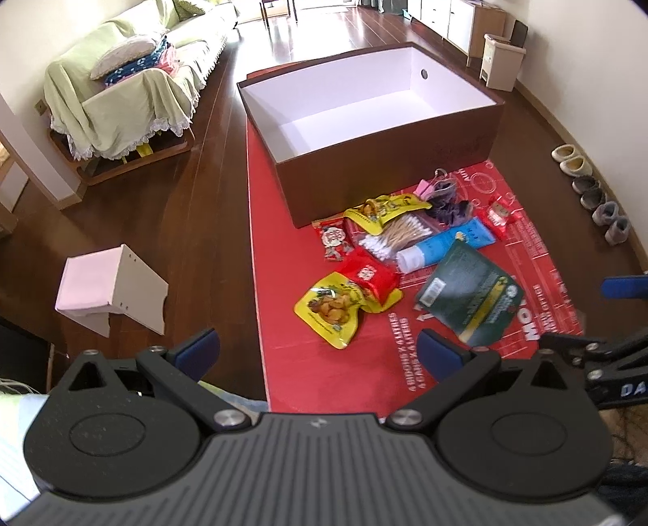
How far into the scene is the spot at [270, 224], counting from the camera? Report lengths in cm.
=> 40.2 centimetres.
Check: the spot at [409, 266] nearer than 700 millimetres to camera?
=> Yes.
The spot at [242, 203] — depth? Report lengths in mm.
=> 1259 millimetres.
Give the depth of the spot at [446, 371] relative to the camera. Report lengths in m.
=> 0.102 metres.
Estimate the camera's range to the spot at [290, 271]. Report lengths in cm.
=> 36.2 centimetres.
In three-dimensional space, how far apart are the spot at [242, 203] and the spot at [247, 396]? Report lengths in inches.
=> 30.9 inches.
